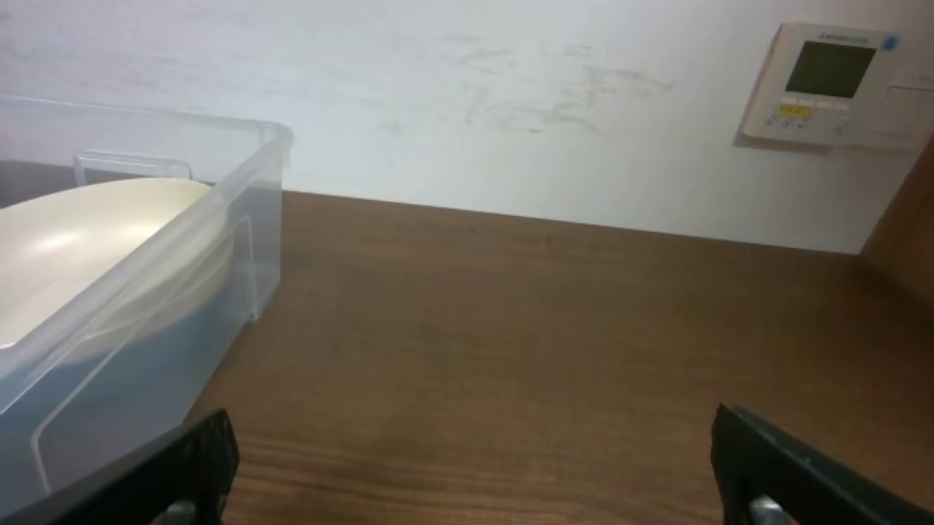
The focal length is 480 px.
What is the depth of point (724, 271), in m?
0.555
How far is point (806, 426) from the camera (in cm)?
34.8
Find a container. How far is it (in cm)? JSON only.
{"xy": [174, 305], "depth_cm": 25.9}
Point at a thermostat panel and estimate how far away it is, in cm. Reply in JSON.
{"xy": [829, 83], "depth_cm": 53.1}
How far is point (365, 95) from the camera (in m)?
0.564
